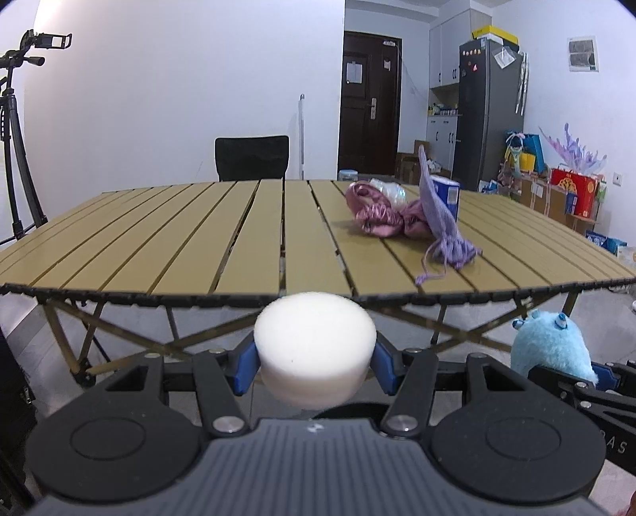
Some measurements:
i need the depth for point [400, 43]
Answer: 3.30 m
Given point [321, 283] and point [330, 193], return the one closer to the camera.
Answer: Point [321, 283]
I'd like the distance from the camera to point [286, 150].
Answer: 1.35 m
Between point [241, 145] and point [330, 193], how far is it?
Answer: 0.92 m
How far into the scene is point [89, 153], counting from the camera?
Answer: 1.57 m
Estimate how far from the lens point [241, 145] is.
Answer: 1.31 m
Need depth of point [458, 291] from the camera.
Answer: 0.25 m
